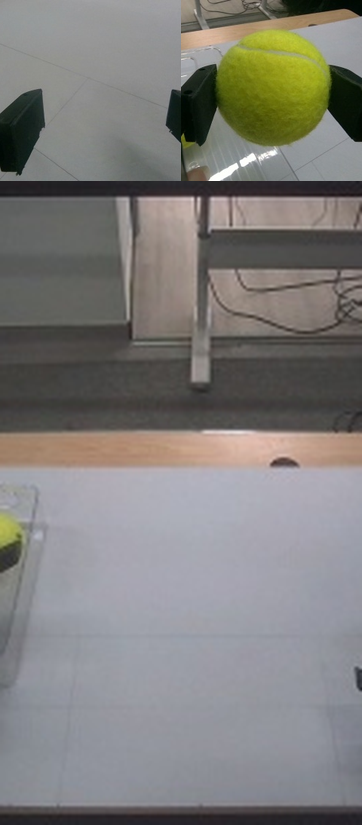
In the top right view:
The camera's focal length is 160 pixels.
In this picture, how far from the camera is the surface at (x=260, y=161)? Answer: 21.3cm
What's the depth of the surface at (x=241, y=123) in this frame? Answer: 9.1cm
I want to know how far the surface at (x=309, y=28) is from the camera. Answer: 48.0cm
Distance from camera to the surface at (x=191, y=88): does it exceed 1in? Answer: Yes
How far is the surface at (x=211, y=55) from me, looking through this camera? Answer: 24.1cm
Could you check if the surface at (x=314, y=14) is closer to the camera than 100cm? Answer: Yes
